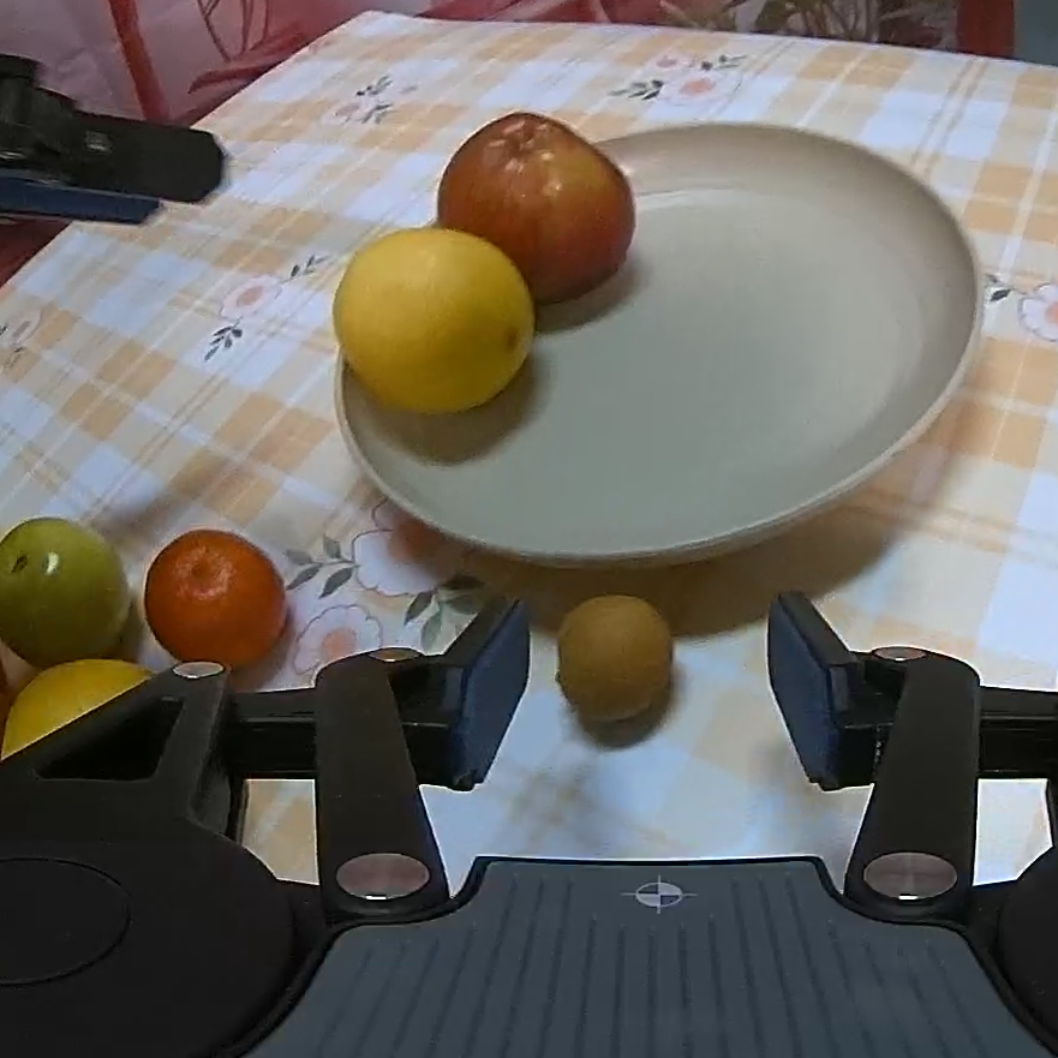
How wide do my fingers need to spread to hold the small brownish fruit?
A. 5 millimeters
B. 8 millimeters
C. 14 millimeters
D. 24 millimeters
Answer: D
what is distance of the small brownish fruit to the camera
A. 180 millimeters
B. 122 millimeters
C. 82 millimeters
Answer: A
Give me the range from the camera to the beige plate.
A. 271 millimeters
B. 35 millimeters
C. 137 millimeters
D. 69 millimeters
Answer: A
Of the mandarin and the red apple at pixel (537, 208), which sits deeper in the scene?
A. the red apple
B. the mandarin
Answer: A
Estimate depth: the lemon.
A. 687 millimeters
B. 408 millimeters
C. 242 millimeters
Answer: C
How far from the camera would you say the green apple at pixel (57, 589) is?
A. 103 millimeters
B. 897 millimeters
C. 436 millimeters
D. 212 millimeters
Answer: D
